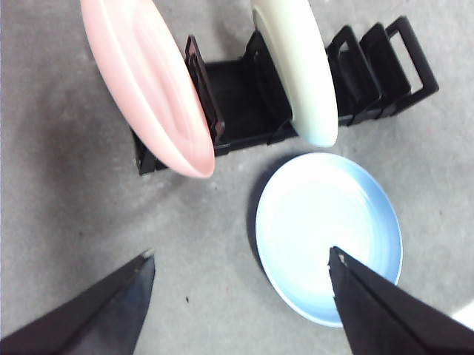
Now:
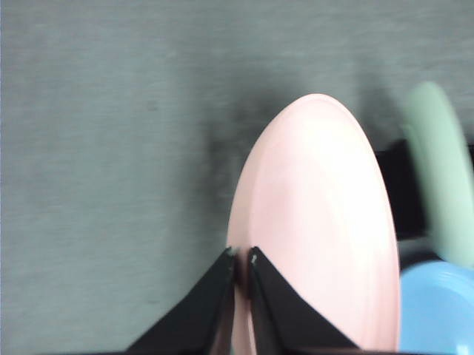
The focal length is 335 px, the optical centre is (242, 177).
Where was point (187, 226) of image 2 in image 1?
[24, 157]
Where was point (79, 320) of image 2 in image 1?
out of view
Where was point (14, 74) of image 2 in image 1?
out of view
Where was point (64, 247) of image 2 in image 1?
out of view
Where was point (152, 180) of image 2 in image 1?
out of view
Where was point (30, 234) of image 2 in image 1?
out of view
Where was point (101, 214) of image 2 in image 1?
out of view
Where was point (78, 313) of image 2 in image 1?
out of view
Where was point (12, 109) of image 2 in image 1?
out of view
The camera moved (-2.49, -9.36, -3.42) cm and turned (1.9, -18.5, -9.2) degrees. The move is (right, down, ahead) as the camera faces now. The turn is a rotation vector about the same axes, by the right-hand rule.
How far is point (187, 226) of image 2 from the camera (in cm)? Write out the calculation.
In image 1: (24, 157)
Lens distortion: small
With the camera's turn undone = (24, 157) rotated by (-1.9, 18.5, 9.2) degrees = (159, 148)
Parallax in y = 148 − 226 = -78 px
Pixels from centre = 148 − 177 = -29 px
Depth = (focal length × move down − pixels from centre × move ahead) / parallax = (335 × (-9.36) − (-29) × (-3.42)) / (-78) = (-3135.6 − 99.18) / (-78) = -3234.78 / (-78) = 41.5 cm
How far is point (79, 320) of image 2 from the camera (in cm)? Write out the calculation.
In image 1: out of view, so can't triangulate
Estimated depth ≈ 37.6 cm
